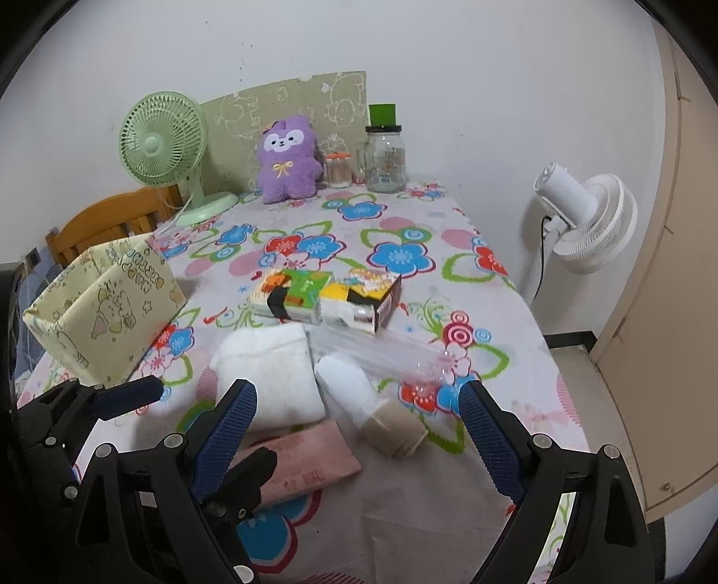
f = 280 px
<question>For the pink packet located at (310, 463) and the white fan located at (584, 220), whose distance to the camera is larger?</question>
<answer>white fan</answer>
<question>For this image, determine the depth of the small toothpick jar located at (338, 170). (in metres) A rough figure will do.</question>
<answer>0.56</answer>
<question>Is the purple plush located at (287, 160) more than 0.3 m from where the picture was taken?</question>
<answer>yes</answer>
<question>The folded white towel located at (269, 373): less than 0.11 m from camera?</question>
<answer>no</answer>
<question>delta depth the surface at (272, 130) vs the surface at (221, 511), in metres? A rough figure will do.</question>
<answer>0.45</answer>
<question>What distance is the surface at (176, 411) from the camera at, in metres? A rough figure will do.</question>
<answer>0.18</answer>
